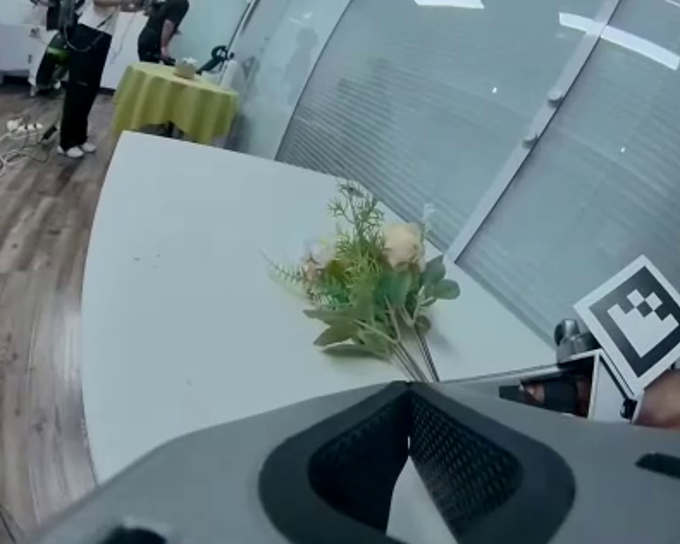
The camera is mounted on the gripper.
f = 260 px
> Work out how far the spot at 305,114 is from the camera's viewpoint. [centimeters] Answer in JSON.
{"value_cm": 106.9}
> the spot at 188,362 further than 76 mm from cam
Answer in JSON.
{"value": true}
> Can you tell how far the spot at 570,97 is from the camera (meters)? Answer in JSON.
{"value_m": 0.324}
